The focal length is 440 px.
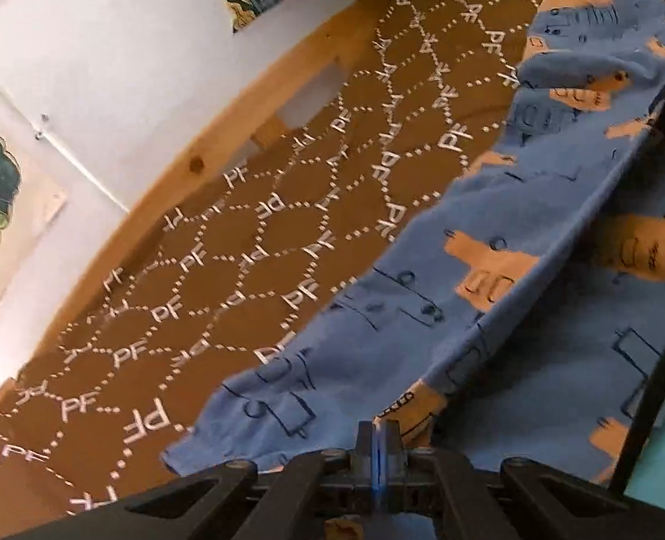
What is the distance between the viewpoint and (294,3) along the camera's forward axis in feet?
2.093

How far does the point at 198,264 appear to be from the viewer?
0.440 metres

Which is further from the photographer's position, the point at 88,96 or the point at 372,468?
the point at 88,96

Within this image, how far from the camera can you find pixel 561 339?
0.546ft

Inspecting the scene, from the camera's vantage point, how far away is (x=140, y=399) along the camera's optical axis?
10.62 inches

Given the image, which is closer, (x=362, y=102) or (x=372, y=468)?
(x=372, y=468)

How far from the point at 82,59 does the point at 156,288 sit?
0.399 metres

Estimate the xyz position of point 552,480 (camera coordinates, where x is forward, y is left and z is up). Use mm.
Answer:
(71, -44, -41)

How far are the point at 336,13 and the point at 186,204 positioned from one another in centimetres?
37.7

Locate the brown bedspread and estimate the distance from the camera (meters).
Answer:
(267,213), 0.466 meters

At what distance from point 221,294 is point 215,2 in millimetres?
512

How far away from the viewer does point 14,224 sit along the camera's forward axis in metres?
0.497

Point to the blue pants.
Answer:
(495,248)

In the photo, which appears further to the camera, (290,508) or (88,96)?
(88,96)

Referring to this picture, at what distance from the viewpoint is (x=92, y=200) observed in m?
0.546

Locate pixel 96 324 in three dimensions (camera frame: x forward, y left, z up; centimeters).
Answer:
(41.1, 25.3, -5.0)

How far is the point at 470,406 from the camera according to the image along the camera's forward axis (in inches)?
6.65

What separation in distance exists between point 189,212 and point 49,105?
0.299m

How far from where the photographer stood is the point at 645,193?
18.2 centimetres
